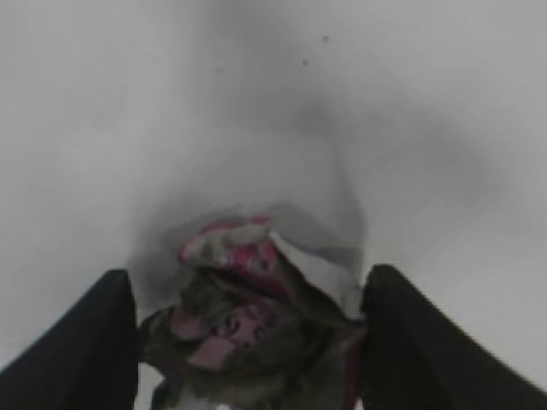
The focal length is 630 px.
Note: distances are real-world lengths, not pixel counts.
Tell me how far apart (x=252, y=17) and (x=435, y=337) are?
0.061 meters

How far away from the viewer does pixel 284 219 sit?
0.126 meters

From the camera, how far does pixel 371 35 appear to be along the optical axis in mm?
112

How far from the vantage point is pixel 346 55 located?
11.3 centimetres

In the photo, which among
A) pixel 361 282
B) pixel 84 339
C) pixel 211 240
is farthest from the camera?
pixel 361 282

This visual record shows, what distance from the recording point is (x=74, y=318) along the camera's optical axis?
0.097m

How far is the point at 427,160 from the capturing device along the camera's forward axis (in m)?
0.123

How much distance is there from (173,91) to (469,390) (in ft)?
0.227

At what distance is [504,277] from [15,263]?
3.95 inches

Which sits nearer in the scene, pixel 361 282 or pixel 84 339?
pixel 84 339

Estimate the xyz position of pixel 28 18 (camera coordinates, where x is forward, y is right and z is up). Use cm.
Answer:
(10.6, -4.3, 3.2)

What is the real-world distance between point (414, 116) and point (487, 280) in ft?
0.133

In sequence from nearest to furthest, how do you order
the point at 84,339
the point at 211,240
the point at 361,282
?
the point at 84,339 → the point at 211,240 → the point at 361,282

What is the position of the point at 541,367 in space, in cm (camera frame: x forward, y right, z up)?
(14.6, 5.9, -3.6)

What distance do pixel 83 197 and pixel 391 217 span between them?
61 millimetres

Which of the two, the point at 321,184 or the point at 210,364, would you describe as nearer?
the point at 210,364

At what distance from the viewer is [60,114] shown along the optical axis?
4.48 inches

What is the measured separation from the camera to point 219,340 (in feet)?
0.348

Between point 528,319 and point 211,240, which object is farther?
point 528,319

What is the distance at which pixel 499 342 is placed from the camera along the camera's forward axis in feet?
0.469

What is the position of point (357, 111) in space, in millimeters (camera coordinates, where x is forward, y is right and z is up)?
(118, 16, 18)

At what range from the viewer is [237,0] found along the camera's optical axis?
0.108 metres
